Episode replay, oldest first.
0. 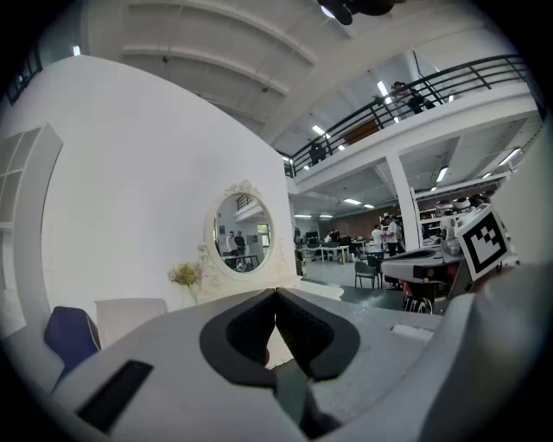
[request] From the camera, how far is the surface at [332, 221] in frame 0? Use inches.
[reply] 240.6
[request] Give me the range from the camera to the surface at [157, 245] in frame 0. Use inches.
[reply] 22.2
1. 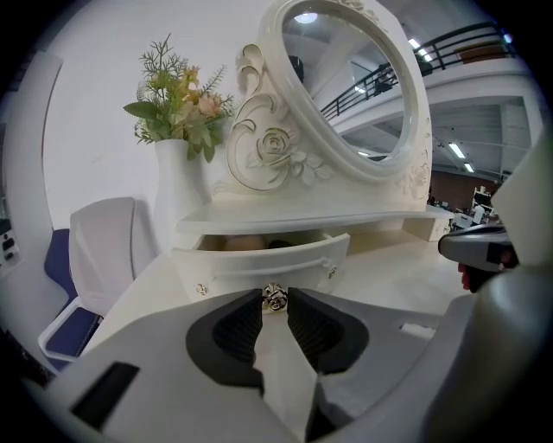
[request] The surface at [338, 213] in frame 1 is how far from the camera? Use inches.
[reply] 5.9
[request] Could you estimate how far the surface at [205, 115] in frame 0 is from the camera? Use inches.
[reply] 32.5
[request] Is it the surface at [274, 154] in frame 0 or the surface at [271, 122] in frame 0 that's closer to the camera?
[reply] surface at [274, 154] in frame 0
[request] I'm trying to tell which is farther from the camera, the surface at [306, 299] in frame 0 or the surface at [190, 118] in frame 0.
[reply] surface at [190, 118] in frame 0
